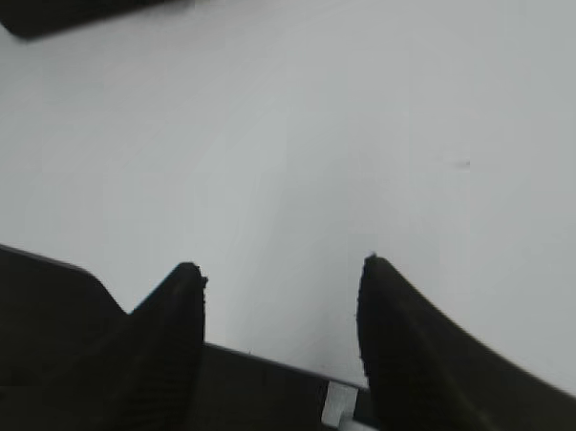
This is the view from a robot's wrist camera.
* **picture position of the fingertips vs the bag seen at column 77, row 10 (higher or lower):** lower
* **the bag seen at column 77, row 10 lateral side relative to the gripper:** left
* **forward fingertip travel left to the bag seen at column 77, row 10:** 0.294 m
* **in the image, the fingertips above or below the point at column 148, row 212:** below
